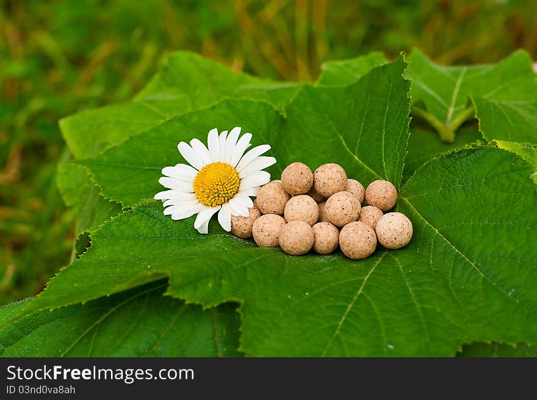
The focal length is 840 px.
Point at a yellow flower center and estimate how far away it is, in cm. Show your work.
Pixel: (216, 184)
Endpoints: (196, 196), (236, 171)
Span in the image = √((236 - 196)² + (196 - 171)²) = 47 px
Real span ≈ 1.5 cm
Depth = focal length × real span / span in the image = 840 × 1.5 / 47 = 26.8 cm
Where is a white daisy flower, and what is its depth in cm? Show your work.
Pixel: (215, 179)
Endpoints: (164, 210), (269, 146)
Span in the image = √((269 - 164)² + (210 - 146)²) = 123 px
Real span ≈ 3.9 cm
Depth = focal length × real span / span in the image = 840 × 3.9 / 123 = 26.6 cm
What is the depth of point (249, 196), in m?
0.262
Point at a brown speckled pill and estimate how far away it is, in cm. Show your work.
Pixel: (357, 240)
Endpoints: (343, 226), (371, 254)
Span in the image = √((371 - 343)² + (254 - 226)²) = 40 px
Real span ≈ 1.1 cm
Depth = focal length × real span / span in the image = 840 × 1.1 / 40 = 23.1 cm
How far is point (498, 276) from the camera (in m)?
0.227
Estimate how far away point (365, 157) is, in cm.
26.9
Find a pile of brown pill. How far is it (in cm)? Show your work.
Pixel: (324, 214)
Endpoints: (232, 216), (409, 220)
Span in the image = √((409 - 232)² + (220 - 216)²) = 177 px
Real span ≈ 5.2 cm
Depth = focal length × real span / span in the image = 840 × 5.2 / 177 = 24.7 cm
